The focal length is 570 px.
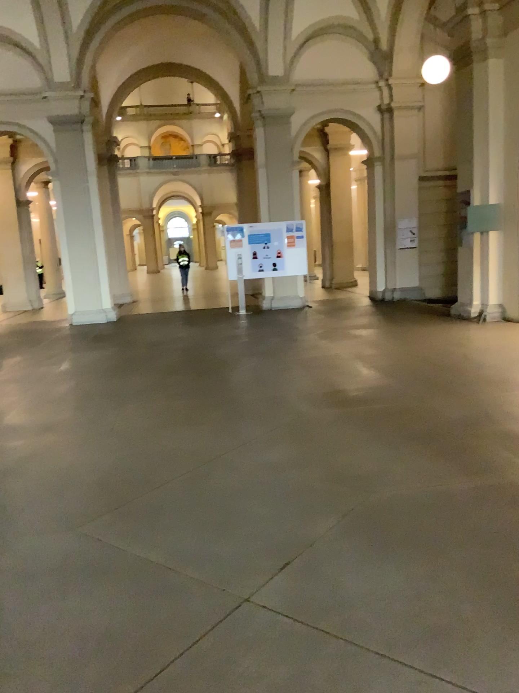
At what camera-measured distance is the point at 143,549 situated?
2.73 m

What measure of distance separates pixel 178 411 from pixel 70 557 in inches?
87.3

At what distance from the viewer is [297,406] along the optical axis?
16.0ft

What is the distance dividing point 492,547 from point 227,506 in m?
1.35

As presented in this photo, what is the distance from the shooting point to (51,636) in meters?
2.15

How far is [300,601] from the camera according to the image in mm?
2271

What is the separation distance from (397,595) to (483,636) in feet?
1.14

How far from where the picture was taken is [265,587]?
238cm

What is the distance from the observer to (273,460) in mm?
3785

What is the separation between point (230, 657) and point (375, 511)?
1239 millimetres

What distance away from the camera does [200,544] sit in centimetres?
275

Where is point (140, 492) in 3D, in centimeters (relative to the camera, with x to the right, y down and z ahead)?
(-69, 90, 338)

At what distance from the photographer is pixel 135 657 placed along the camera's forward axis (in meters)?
2.00

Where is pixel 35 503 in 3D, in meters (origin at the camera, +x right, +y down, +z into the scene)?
(-1.30, 0.95, 3.33)

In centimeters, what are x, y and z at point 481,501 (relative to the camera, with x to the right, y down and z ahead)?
(117, 85, 303)

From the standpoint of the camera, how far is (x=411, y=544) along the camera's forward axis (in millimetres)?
2641
